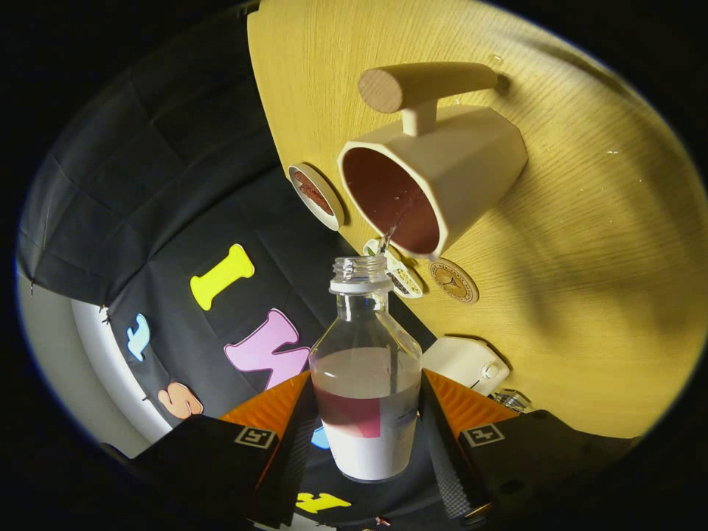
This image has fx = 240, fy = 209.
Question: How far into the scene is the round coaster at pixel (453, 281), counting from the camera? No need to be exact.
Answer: Approx. 32 cm

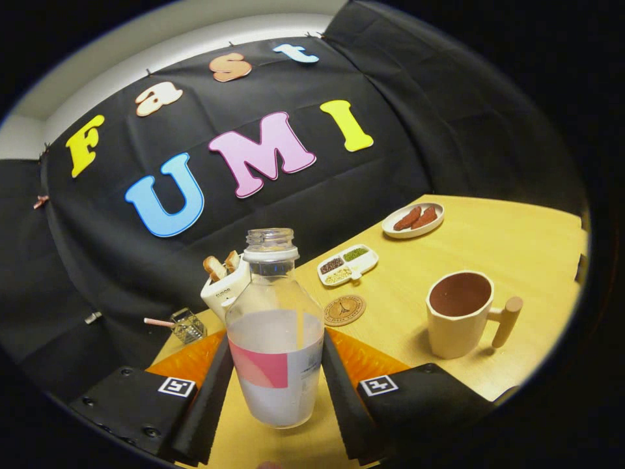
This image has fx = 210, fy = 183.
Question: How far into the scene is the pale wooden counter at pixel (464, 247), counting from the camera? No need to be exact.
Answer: Approx. 39 cm

